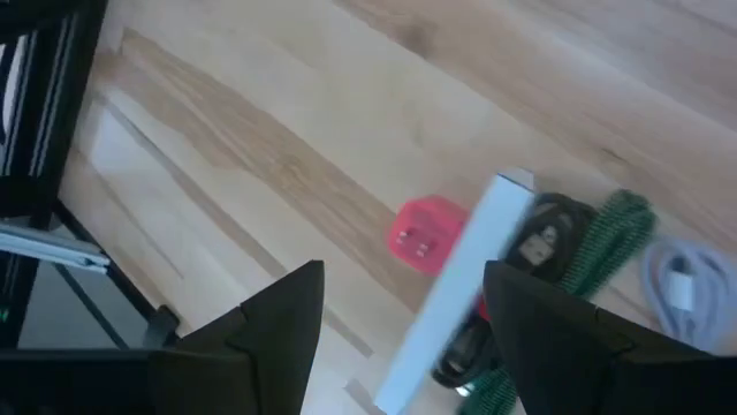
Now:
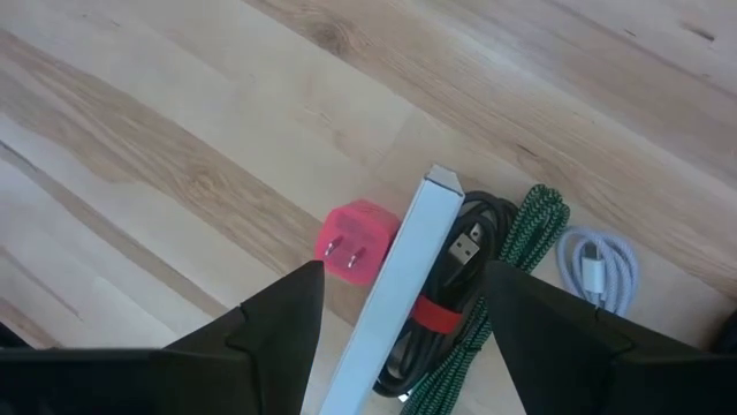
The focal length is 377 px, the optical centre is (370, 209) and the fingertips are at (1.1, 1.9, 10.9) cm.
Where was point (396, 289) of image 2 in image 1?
[458, 284]
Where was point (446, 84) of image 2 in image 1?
[530, 85]
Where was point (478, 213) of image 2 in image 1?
[554, 215]
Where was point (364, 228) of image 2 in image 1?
[436, 222]
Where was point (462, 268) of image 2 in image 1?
[533, 268]
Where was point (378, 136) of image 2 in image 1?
[456, 133]
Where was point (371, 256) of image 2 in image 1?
[441, 248]
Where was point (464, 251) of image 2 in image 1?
[536, 252]
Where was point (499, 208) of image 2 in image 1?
[576, 211]
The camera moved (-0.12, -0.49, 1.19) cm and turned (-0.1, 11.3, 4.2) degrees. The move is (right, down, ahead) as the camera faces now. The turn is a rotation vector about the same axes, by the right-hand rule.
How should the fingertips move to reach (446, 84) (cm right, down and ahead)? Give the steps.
Match in image 1: (530, 85)
Lens distortion: small
Without the rotation = (530, 85) rotated by (0.1, -11.3, -4.2) degrees = (439, 83)
Shift in x = 439 - 446 = -7 px, too small to triangulate
Estimated depth ~ 20.3 cm
Right of the camera = (x - centre x) * depth / focal length = (446 - 370) * 20.3 / 377 = 4.1 cm
Down from the camera = (y - centre y) * depth / focal length = (84 - 209) * 20.3 / 377 = -6.7 cm
From the fingertips = (right, down, depth) - fingertips = (4.1, -6.7, 20.3) - (1.1, 1.9, 10.9) = (3.0, -8.6, 9.4) cm
Between the fingers? no
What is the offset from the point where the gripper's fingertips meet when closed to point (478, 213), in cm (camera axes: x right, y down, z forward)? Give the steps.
Match in image 1: (554, 215)
Lens distortion: small
Without the rotation = (554, 215) rotated by (0.1, -11.3, -4.2) degrees = (469, 204)
Shift in x = 469 - 478 = -9 px, too small to triangulate
Estimated depth ~ 19.8 cm
Right of the camera = (x - centre x) * depth / focal length = (478 - 370) * 19.8 / 377 = 5.7 cm
Down from the camera = (y - centre y) * depth / focal length = (213 - 209) * 19.8 / 377 = 0.2 cm
From the fingertips = (right, down, depth) - fingertips = (5.7, 0.2, 19.8) - (1.1, 1.9, 10.9) = (4.6, -1.7, 8.9) cm
Between the fingers? no
